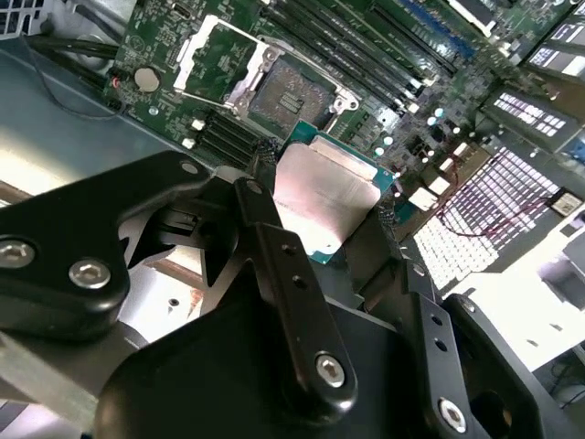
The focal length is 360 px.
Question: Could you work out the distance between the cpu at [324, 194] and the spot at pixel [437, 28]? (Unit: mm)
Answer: Close to 225 millimetres.

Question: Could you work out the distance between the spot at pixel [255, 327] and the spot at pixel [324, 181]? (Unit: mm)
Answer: Close to 82 millimetres.

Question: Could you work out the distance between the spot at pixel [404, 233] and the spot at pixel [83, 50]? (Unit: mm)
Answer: Close to 334 millimetres.

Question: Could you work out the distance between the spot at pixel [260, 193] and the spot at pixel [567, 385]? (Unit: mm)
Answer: Close to 2441 millimetres.

